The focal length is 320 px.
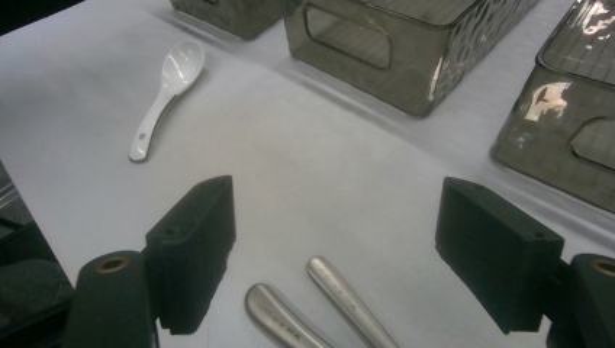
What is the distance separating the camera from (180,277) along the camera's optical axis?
0.07 m

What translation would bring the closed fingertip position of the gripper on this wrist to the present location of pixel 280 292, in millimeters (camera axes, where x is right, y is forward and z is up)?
(-24, 68, -61)

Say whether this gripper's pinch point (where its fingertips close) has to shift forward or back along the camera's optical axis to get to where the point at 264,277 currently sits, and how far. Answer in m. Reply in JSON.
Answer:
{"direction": "forward", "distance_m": 0.074}

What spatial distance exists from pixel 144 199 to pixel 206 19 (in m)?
0.24

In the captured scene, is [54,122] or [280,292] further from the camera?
[54,122]

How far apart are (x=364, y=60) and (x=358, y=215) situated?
0.12m

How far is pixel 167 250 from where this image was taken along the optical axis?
6.4 centimetres

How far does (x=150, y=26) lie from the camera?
375 millimetres

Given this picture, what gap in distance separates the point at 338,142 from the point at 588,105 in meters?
0.14

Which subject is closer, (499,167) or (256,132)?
(499,167)

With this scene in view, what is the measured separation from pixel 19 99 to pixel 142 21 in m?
0.16

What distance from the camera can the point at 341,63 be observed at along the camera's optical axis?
0.26 m

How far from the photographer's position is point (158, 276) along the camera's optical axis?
2.60 inches

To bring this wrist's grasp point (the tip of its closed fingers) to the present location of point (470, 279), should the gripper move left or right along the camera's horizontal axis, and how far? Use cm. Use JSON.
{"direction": "right", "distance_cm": 3.6}

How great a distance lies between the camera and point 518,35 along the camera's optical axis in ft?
0.96

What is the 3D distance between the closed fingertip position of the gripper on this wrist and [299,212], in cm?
10.0

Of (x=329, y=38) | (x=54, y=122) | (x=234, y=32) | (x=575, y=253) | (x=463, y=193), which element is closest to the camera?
(x=463, y=193)

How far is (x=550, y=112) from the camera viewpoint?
167mm

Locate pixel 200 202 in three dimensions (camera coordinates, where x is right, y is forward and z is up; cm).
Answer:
(-2.7, 8.1, -0.7)

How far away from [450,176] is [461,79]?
0.10 meters

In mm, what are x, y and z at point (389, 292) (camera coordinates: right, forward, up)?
(46, 174, -65)

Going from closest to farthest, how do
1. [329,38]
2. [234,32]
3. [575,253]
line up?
[575,253]
[329,38]
[234,32]

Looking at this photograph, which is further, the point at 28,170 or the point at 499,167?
the point at 28,170

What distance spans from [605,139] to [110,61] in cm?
42.3

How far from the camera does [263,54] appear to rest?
31.8 centimetres

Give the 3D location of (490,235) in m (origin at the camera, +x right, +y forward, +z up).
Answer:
(0.045, 0.076, -0.015)

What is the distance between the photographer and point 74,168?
0.831ft
